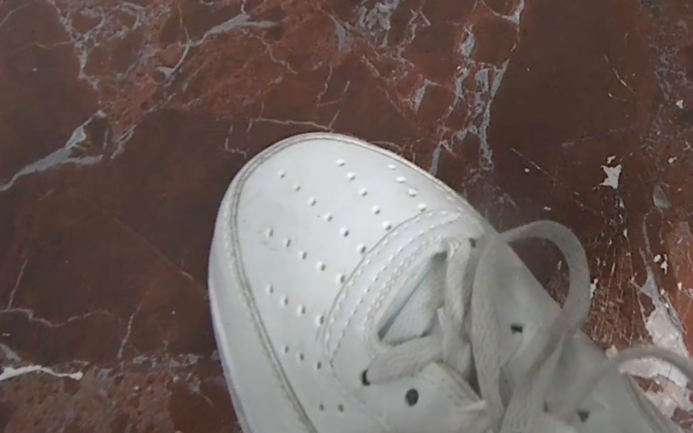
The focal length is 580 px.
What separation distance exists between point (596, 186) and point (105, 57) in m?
0.224

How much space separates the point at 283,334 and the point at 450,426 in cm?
5.9

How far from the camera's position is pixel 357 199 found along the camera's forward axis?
184mm

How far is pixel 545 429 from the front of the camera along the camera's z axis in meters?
0.118

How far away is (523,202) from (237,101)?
132mm

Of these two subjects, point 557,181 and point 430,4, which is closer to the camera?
point 557,181

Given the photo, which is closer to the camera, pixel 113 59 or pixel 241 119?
pixel 241 119

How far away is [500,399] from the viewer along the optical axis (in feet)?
0.455

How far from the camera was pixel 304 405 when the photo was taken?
0.176m

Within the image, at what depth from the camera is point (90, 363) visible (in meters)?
0.246

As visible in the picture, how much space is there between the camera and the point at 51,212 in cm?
27.1

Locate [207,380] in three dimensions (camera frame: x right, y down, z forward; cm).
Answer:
(-4.4, 5.2, 23.5)

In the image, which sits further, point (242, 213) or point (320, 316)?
point (242, 213)

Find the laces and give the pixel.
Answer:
(563, 321)

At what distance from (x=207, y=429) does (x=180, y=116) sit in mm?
122

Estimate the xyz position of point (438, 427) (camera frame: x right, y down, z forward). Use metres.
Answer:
(0.024, 0.048, 0.147)

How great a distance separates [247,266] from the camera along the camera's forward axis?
0.195 metres

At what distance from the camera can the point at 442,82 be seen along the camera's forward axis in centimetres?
26.4
